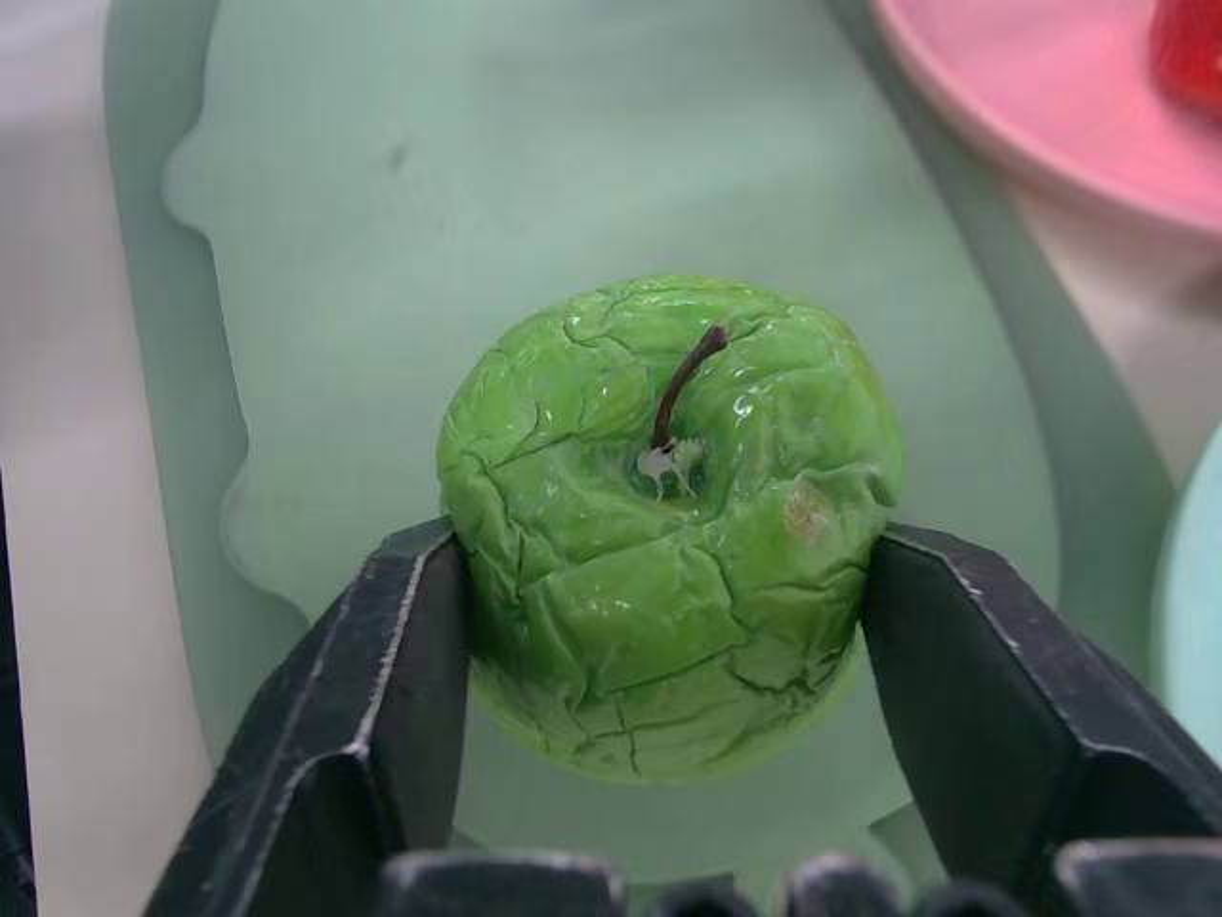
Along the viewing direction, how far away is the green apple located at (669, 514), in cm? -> 8.3
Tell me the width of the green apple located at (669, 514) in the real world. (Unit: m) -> 0.052
